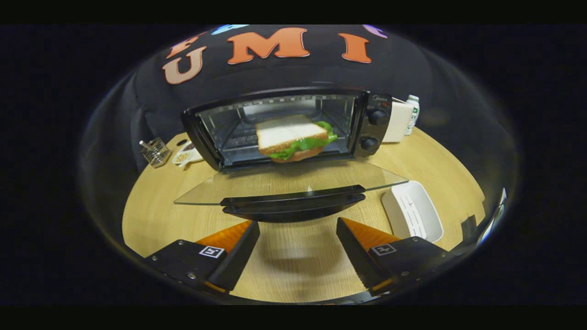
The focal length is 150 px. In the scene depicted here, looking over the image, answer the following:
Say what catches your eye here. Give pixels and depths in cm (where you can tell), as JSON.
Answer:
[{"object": "white tray", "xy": [412, 211]}, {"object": "wooden table", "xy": [151, 201]}, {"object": "toaster oven", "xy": [376, 123], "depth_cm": 22.9}, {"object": "door handle", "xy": [293, 204]}, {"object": "sandwich", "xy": [295, 137]}]

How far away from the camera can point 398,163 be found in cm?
31.2

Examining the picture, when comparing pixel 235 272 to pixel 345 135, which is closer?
pixel 235 272

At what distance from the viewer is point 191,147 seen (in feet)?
1.665

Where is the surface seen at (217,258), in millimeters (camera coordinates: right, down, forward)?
(-48, 60, 65)

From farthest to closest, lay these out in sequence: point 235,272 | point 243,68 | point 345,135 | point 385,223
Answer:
point 243,68, point 345,135, point 385,223, point 235,272

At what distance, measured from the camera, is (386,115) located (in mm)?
211

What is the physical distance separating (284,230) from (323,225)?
6.1cm

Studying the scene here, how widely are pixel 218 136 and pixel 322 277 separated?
0.358 meters

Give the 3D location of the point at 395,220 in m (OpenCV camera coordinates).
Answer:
(0.148, 0.086, 0.181)

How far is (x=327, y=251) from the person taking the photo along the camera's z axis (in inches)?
7.16

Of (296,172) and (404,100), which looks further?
(404,100)

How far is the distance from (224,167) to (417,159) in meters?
0.505

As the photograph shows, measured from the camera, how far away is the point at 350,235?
0.361 ft

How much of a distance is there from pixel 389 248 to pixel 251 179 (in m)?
0.295

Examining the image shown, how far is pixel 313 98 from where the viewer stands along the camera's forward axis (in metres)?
0.202

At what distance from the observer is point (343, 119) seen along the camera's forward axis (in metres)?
0.267

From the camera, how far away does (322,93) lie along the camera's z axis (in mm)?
194
